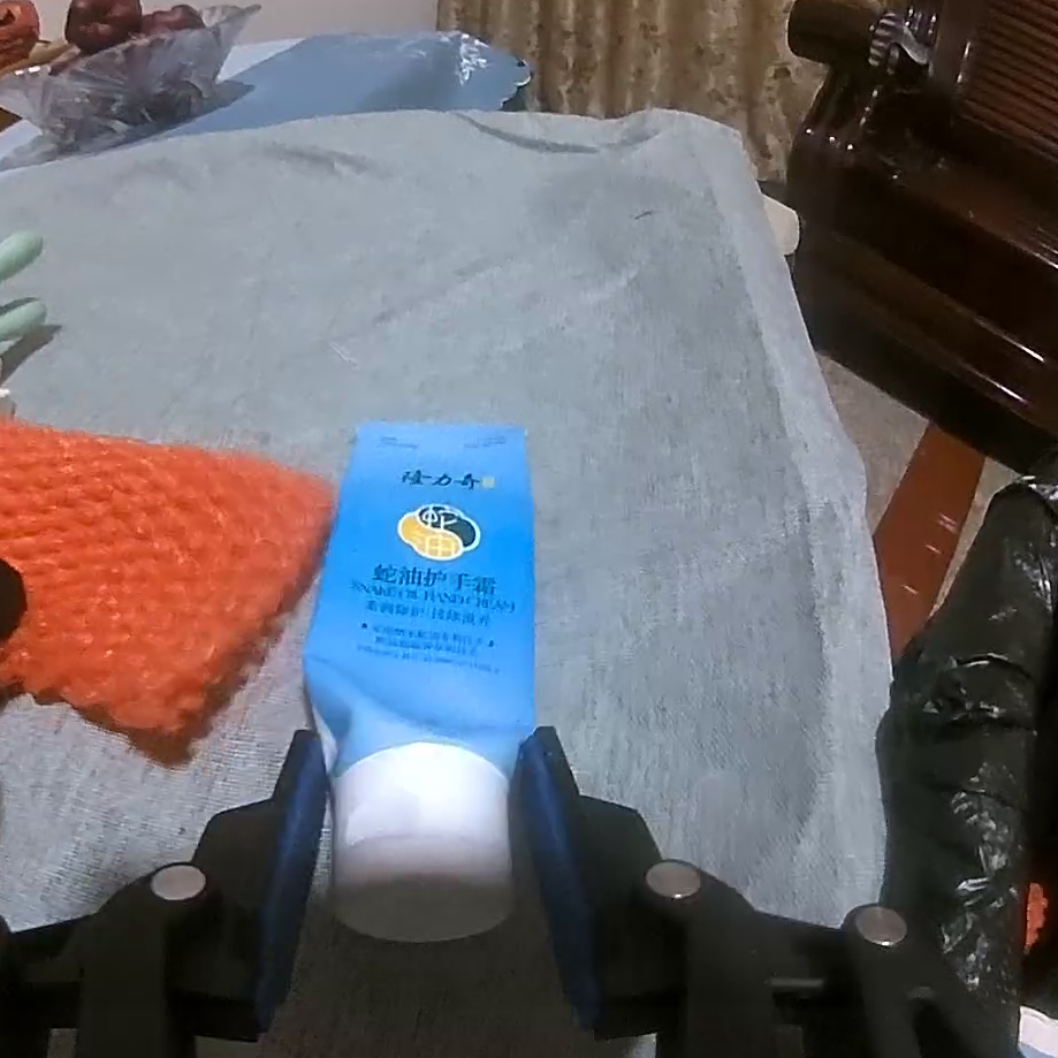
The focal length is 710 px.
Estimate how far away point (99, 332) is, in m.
0.243
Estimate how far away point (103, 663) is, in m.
0.132
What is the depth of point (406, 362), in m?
0.209
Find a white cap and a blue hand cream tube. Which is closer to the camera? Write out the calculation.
White cap: at (419, 814), depth ≈ 10.0 cm
Blue hand cream tube: at (419, 642), depth ≈ 12.8 cm
Compare the depths: 10.0 < 12.8
Closer: white cap
